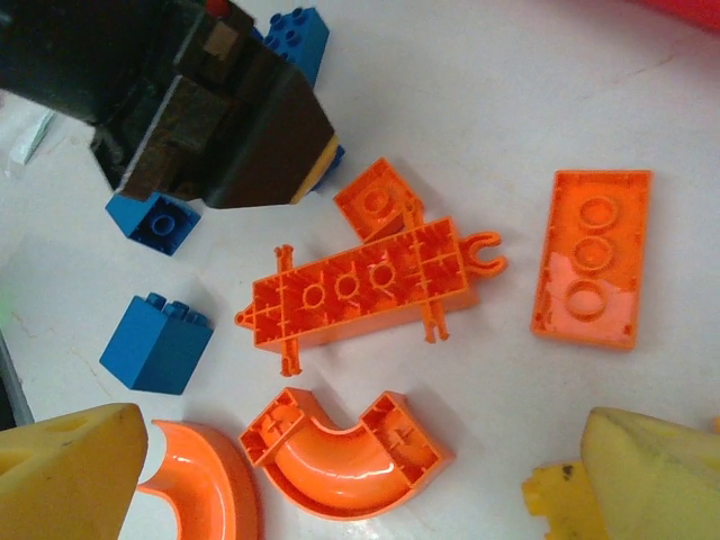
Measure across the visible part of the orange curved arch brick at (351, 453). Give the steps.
Actual span: about 6.1 cm
Opposite edges: (287, 389), (400, 502)
Span in the image = sqrt((400 - 287)^2 + (502 - 389)^2) = 160 px
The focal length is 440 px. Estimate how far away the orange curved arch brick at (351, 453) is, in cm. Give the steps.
Depth = focal length * actual span / span in the image = 440 * 6.1 / 160 = 16.8 cm
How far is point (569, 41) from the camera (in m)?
0.20
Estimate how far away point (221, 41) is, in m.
0.13
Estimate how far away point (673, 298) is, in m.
0.15
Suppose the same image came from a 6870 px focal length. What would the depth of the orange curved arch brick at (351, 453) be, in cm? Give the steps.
Depth = focal length * actual span / span in the image = 6870 * 6.1 / 160 = 261.9 cm
